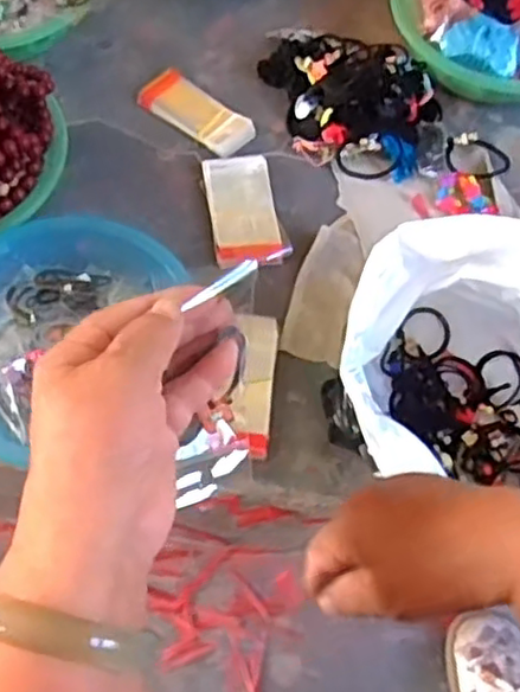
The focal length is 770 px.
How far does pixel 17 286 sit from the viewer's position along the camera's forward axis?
0.670 metres

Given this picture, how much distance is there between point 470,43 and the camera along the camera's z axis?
0.823 metres

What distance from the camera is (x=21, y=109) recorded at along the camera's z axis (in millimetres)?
723

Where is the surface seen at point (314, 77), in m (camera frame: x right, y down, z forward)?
(0.058, -0.287, 0.827)

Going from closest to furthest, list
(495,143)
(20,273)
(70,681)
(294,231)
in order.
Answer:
(70,681)
(20,273)
(294,231)
(495,143)

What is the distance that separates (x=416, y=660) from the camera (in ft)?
2.642

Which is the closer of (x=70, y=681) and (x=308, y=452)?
(x=70, y=681)

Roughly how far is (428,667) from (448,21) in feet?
2.224

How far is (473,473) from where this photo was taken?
0.678 m

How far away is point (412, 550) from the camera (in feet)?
1.115

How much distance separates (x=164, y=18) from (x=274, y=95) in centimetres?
17.6

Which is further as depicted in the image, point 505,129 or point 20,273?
point 505,129

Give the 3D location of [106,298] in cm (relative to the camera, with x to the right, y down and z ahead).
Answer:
(-13.8, -4.3, 67.7)

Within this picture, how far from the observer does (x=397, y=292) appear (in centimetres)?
66.9

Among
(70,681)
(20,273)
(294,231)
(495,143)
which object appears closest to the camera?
(70,681)

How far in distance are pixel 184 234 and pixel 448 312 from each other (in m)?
0.270

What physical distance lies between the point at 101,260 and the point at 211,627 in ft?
1.302

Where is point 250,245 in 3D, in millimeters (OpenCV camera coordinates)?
(-10, -98, 751)

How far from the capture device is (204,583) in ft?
2.684

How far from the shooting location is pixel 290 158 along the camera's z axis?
820 millimetres

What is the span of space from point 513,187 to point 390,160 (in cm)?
13.7

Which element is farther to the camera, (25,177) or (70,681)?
(25,177)

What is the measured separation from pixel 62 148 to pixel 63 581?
1.790 ft
